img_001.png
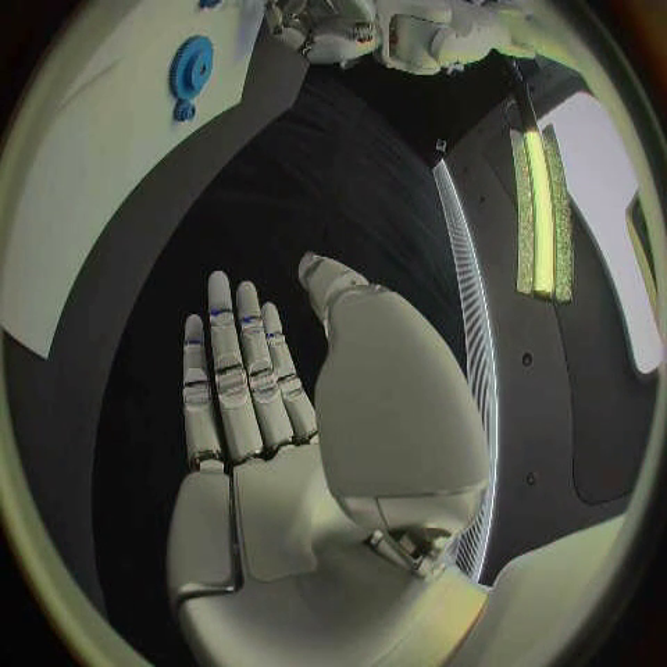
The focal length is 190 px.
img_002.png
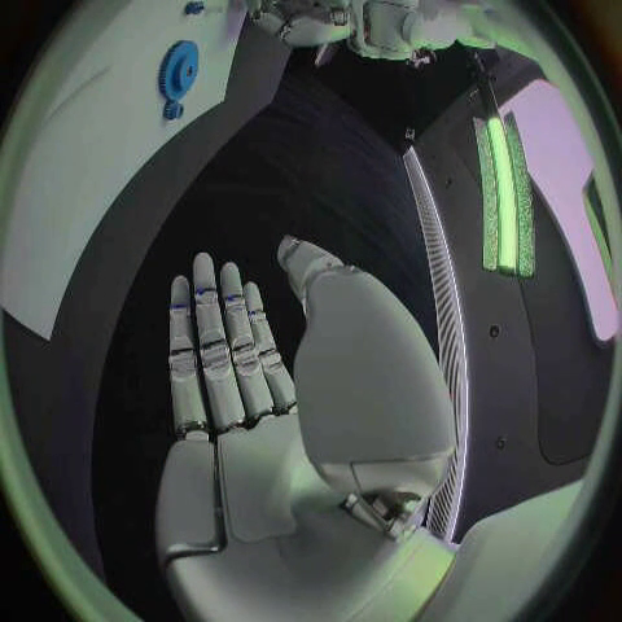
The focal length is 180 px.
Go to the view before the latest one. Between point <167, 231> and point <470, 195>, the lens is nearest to point <167, 231>.
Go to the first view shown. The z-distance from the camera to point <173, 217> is 212 mm.
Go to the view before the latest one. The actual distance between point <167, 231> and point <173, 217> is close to 20 mm.
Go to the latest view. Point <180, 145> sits 184 mm from the camera.
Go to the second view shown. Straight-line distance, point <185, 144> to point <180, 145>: 15 mm.
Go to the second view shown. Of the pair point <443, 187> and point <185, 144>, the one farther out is point <443, 187>.
